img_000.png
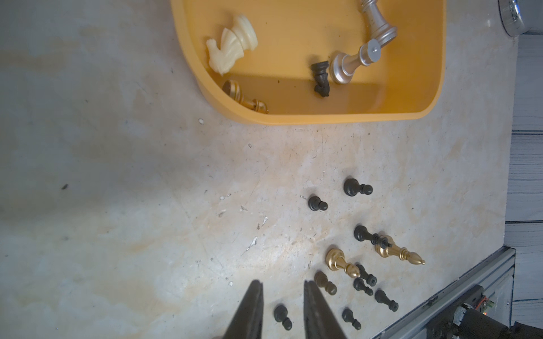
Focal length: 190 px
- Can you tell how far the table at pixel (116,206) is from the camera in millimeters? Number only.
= 140
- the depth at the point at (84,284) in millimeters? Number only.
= 135
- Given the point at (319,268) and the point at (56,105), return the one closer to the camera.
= point at (56,105)
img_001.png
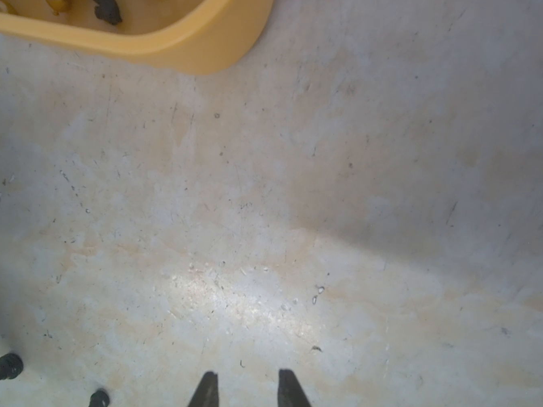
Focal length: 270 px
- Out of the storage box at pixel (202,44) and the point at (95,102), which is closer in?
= storage box at pixel (202,44)
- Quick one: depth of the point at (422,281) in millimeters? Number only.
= 155
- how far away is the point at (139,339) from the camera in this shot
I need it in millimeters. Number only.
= 190
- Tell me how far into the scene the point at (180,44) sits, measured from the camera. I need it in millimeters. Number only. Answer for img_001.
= 96
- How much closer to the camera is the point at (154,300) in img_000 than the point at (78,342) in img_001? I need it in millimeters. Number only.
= 46
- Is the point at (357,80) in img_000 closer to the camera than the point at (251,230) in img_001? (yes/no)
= no
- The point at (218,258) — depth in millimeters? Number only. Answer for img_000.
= 174
